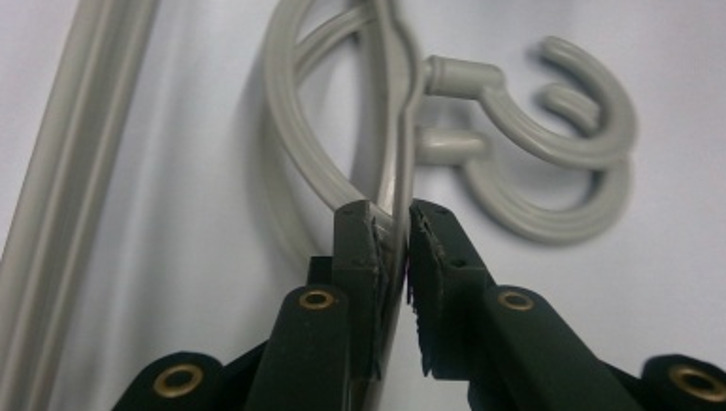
- the point at 283,327 z-depth: 63 millimeters.
- nearer item, the point at 547,10 vs the point at 42,117: The point at 42,117.
- camera range to the point at 562,247: 144 millimeters.
- the point at 670,6 depth: 189 millimeters.
